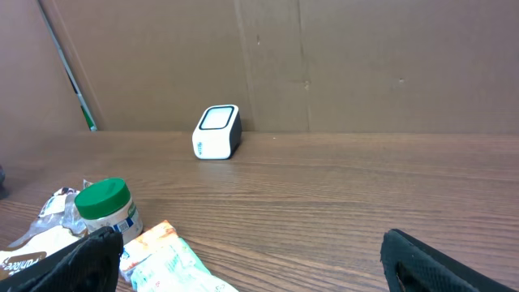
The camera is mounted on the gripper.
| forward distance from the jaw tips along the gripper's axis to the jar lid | 8.3 inches |
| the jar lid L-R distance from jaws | left: 8.0 inches |
